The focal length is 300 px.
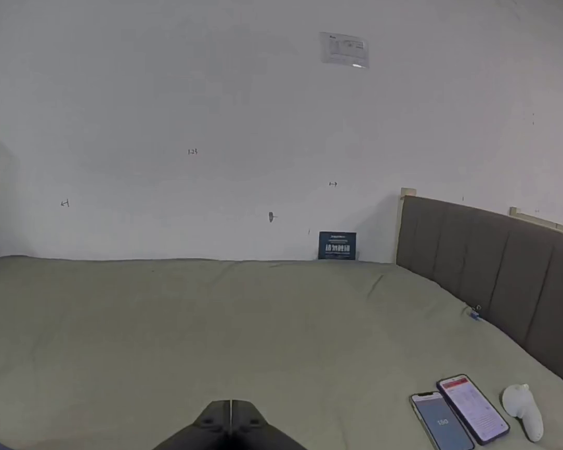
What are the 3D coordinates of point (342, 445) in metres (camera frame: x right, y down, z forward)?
(0.099, 0.300, 0.330)

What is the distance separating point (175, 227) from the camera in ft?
4.04

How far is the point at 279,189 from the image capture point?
1.28 meters

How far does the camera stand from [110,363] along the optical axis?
445 millimetres

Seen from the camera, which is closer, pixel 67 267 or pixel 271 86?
pixel 67 267

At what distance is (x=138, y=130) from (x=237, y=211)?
56.7 centimetres

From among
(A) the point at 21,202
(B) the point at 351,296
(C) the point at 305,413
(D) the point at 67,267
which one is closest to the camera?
(C) the point at 305,413

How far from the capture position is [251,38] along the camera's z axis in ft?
3.78

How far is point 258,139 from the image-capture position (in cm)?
123.2

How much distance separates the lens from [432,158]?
4.419 ft

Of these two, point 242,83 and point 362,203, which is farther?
point 362,203

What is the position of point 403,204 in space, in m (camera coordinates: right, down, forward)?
(0.543, -0.105, 1.261)

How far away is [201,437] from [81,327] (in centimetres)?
67.4

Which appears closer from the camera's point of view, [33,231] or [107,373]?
[107,373]

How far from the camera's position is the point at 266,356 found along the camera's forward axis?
21.21 inches

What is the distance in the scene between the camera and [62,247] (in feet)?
3.81

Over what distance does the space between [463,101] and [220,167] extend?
130.3 cm

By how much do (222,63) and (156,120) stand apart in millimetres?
376

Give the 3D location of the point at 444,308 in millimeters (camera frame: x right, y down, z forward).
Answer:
(472, 214, 746)

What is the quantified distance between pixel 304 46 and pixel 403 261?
1.02 metres

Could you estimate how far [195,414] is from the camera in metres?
0.36

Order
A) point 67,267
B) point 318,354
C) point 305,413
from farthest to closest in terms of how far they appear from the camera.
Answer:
point 67,267, point 318,354, point 305,413

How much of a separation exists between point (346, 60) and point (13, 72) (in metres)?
1.65
